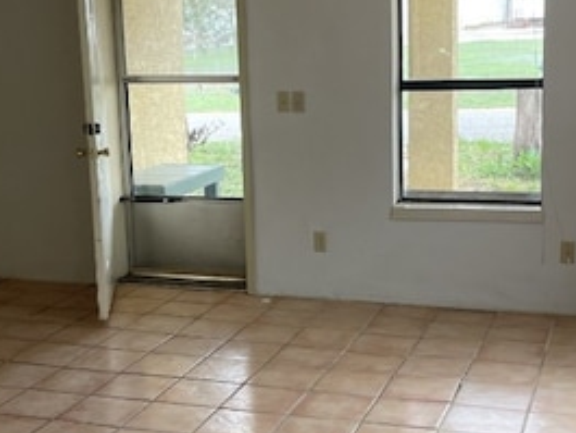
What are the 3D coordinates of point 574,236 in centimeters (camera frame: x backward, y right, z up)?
(-500, 137, -9)

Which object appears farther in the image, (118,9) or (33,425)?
(118,9)

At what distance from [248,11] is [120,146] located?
1.15 meters

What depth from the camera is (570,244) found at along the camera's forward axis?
501 cm

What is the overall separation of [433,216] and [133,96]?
6.16ft

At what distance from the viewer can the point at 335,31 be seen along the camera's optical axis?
5.18 meters

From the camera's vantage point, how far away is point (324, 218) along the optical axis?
5395mm

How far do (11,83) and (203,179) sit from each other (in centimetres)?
122

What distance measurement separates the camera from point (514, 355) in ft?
14.9

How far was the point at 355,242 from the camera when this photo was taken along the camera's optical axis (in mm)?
5370

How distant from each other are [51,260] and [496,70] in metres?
2.74

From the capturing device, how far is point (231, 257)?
591cm

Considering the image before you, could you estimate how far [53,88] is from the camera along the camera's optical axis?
576 cm

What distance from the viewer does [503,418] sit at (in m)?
3.84

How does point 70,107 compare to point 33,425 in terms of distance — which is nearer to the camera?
point 33,425

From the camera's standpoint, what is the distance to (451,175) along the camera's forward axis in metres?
5.26

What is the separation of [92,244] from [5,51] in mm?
1205

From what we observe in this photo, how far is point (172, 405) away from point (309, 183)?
67.2 inches

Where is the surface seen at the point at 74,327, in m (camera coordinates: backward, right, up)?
(-5.15, -1.07, -0.56)

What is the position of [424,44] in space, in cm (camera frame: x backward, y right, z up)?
(-516, 68, 85)
